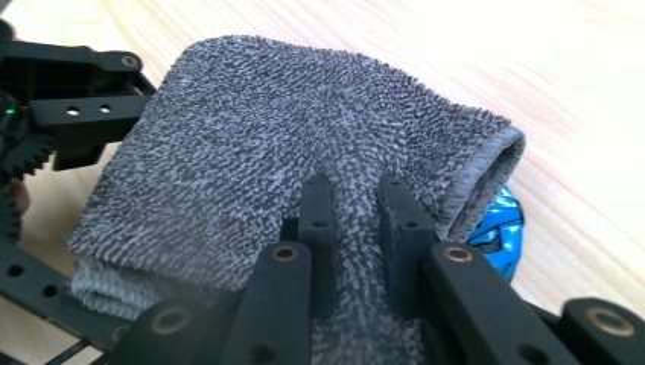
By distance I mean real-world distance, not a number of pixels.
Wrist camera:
spatial distance point (400, 320) to point (344, 183) - 3.8 cm.
relative depth the grey towel located at (289, 160) wrt point (400, 320) - 2.5 cm.
the grey towel located at (289, 160) ↔ point (326, 168) distance - 1.1 cm.
point (533, 163) → point (133, 165) length - 17.6 cm.
distance camera to point (344, 183) - 9.3 cm.
straight-line distance point (262, 198) to point (203, 95) - 4.5 cm.
camera depth of point (533, 163) - 16.6 cm.
